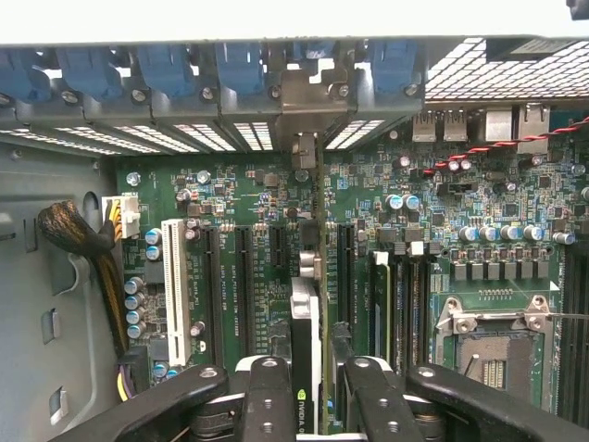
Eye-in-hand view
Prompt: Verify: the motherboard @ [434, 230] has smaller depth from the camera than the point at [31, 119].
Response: No.

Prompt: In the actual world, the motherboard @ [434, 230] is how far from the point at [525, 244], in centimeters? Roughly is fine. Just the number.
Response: 6

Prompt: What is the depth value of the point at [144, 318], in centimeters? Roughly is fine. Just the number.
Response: 22

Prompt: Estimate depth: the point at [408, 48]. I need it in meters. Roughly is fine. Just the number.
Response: 0.09

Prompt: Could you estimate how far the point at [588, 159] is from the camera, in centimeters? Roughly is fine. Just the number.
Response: 22

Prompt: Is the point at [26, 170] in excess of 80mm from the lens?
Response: Yes.

